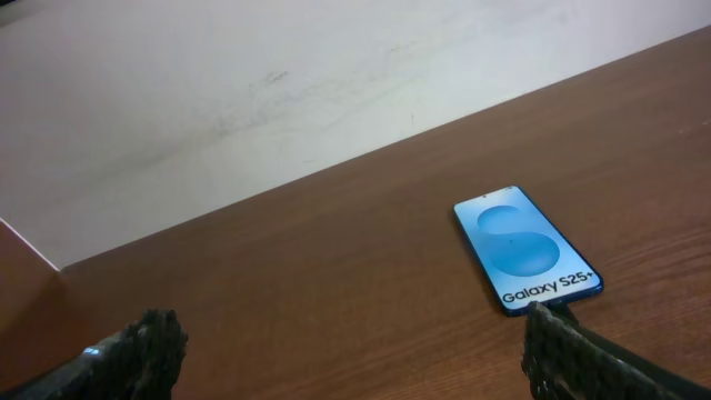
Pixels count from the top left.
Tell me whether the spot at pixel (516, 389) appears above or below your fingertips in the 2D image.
In the 2D image, the spot at pixel (516, 389) is below the fingertips.
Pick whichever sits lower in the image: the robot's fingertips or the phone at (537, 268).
The robot's fingertips are lower in the image.
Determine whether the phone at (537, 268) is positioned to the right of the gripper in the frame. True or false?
True
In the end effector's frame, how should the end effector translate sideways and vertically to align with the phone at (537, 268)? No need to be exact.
Move the gripper 15 cm to the right and 11 cm down.
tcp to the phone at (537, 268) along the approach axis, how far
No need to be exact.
Still 17 cm.
